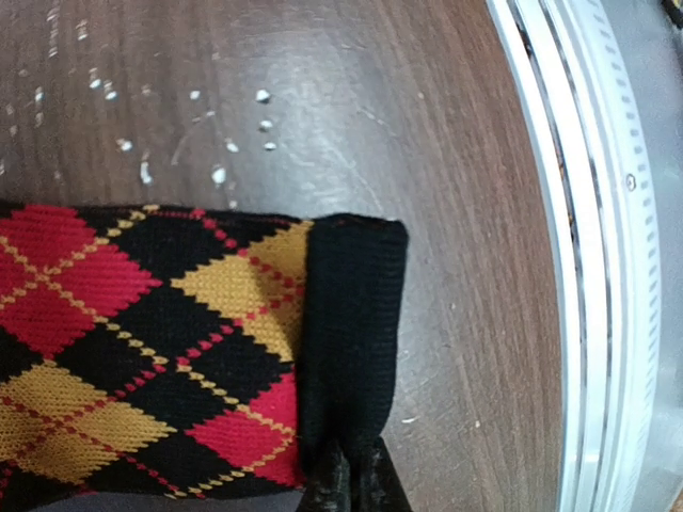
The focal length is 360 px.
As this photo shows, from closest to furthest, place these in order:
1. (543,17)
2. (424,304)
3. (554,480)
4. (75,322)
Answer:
(75,322) < (424,304) < (543,17) < (554,480)

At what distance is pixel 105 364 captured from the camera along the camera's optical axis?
6.5 centimetres

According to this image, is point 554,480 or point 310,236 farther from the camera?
point 554,480

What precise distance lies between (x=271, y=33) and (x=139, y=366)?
0.092 metres

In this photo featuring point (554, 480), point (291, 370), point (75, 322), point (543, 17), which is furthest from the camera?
point (554, 480)

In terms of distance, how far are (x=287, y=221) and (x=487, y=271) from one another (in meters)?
0.073

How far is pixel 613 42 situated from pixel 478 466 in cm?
25.9

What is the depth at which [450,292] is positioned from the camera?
11.3 cm

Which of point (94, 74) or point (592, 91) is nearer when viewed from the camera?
point (94, 74)

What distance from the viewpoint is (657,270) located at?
184 mm

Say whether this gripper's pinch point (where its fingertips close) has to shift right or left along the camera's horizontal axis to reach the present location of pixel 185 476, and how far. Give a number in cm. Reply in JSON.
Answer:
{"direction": "left", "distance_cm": 4.2}

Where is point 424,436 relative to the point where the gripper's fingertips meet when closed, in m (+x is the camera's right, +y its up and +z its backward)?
(0.024, -0.006, -0.020)

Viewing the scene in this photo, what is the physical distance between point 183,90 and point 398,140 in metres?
0.063

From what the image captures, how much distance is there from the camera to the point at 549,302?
0.135 meters

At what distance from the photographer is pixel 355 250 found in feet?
0.274

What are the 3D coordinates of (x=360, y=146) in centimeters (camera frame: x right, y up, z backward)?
(0.3, 3.4, -9.8)

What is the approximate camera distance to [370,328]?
0.085 meters

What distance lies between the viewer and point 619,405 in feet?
0.582

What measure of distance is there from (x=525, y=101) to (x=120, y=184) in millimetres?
146

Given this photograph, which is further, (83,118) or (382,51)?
(382,51)

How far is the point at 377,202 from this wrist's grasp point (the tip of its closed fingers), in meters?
0.072

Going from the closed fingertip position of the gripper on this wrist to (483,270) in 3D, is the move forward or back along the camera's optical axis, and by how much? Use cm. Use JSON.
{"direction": "forward", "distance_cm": 2.5}

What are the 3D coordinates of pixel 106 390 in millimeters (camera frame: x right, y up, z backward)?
(-55, -28, -64)

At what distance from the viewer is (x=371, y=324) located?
0.280 ft

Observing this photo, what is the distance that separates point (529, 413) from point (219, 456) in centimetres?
12.8

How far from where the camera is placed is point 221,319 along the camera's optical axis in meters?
0.076

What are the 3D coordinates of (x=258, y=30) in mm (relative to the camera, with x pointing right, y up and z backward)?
(-26, 66, -83)
